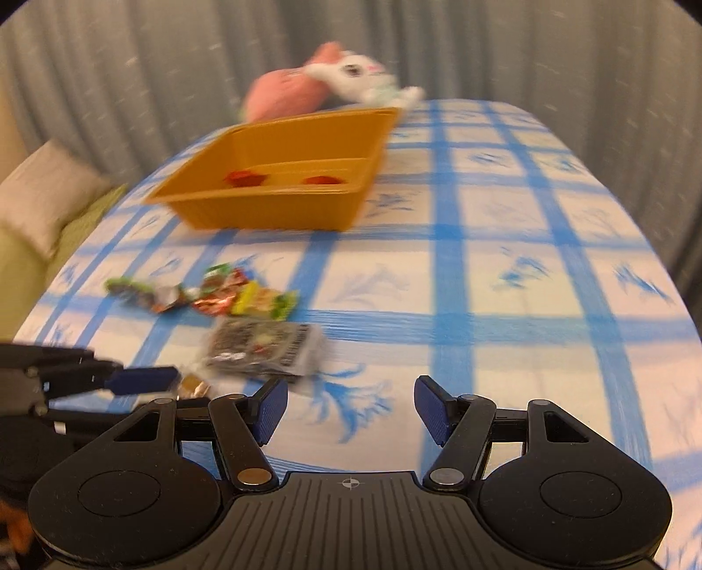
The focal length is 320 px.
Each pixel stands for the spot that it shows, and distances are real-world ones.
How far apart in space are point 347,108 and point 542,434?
749 millimetres

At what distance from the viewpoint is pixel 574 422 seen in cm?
6.8

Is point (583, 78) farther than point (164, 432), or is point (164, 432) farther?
point (583, 78)

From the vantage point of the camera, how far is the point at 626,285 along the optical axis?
0.661 ft

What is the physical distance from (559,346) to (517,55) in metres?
0.761

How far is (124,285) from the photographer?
25.6 centimetres

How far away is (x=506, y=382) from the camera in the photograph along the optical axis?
6.89 inches

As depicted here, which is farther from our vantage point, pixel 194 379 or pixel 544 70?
pixel 544 70

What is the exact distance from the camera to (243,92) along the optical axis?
72.3 centimetres

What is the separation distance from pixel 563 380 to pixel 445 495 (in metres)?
0.159

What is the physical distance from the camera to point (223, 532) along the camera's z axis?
4.1 centimetres

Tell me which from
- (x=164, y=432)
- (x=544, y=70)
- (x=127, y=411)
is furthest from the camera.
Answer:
(x=544, y=70)

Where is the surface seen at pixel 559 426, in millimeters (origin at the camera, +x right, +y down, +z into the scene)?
(56, 33, 71)

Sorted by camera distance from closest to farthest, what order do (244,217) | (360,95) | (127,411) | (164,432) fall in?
(164,432) → (127,411) → (244,217) → (360,95)

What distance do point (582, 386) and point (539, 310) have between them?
2.58 inches

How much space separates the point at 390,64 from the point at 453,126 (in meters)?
0.301

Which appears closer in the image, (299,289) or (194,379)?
(194,379)

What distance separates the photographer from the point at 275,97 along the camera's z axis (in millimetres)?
491

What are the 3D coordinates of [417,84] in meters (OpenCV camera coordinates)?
(0.158, -0.519, 0.641)

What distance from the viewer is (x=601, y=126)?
1.948ft

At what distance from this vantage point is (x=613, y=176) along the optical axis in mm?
718

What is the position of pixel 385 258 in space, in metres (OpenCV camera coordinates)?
(0.029, -0.037, 0.269)

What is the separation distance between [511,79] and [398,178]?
1.861ft
